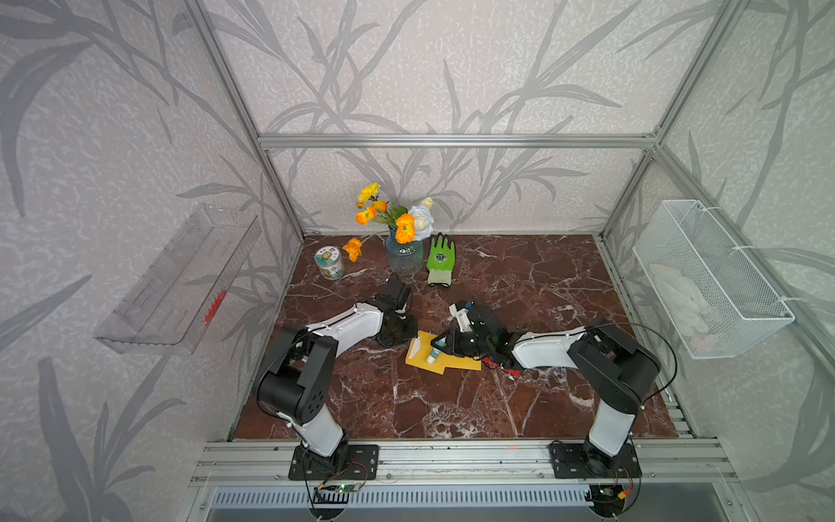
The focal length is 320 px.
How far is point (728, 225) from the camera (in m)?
0.733
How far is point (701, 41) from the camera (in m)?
0.782
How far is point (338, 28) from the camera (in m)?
0.764
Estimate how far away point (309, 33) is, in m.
0.768
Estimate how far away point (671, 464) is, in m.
0.758
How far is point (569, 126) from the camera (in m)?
0.956
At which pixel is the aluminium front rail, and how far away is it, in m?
(216, 463), 0.766 m
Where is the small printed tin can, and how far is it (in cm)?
(330, 262), 105.0 cm
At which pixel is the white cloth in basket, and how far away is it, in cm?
(686, 305), 77.6 cm
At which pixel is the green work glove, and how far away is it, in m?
(440, 262), 1.135 m
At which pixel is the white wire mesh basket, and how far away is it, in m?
(711, 306), 0.777 m
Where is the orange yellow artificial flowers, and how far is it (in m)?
(415, 223), 0.797 m
